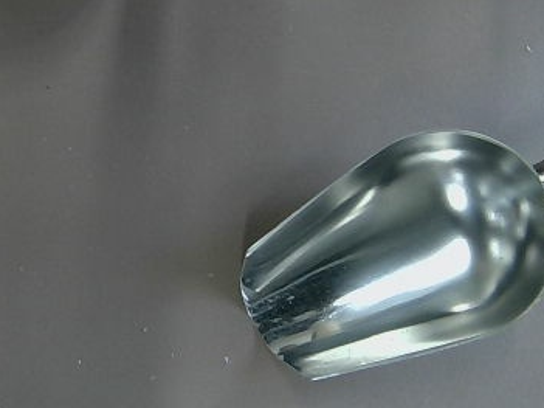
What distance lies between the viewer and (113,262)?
0.368 m

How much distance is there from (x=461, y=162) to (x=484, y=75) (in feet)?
0.214

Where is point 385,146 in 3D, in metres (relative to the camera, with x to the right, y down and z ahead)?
(0.059, -0.030, 0.383)

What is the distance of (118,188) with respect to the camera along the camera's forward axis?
1.216 feet

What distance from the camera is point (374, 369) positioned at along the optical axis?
375 millimetres

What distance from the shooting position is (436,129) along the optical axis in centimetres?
38.7

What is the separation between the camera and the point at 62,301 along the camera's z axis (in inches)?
14.33

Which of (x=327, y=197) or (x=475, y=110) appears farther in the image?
(x=475, y=110)

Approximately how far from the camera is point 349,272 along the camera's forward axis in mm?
360

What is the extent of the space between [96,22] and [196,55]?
57 millimetres

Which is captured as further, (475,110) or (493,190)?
(475,110)

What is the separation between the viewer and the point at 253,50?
1.252 ft

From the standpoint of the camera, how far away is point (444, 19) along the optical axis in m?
0.391

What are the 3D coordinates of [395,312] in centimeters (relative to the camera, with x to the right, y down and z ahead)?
(5.9, 5.2, 36.0)

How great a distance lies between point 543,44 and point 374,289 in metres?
0.160

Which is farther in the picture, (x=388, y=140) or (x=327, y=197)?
(x=388, y=140)

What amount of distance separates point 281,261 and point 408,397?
9.4cm

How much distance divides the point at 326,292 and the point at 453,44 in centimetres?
14.9

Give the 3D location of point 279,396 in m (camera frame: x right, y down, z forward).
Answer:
(0.003, 0.097, 0.370)

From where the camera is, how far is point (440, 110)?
38.8 cm

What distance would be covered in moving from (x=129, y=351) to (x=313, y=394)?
0.315ft
